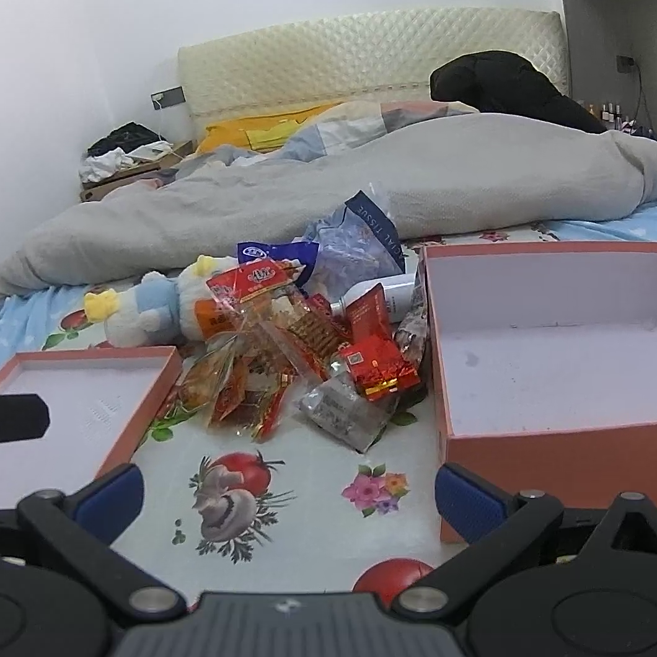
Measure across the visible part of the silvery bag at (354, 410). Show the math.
Physical size ≈ 8.3 cm
Opposite edges: (315, 387), (384, 429)
Apparent size = √((384 - 315)² + (429 - 387)²) = 81 px
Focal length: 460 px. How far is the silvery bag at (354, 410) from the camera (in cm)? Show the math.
Distance from the camera = focal length · physical size / apparent size = 460 · 8.3 / 81 = 47.1 cm
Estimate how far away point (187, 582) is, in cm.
34.0
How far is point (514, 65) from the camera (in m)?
1.027
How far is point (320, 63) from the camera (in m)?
1.726
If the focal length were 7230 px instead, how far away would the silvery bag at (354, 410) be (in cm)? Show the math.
Distance from the camera = focal length · physical size / apparent size = 7230 · 8.3 / 81 = 740.9 cm
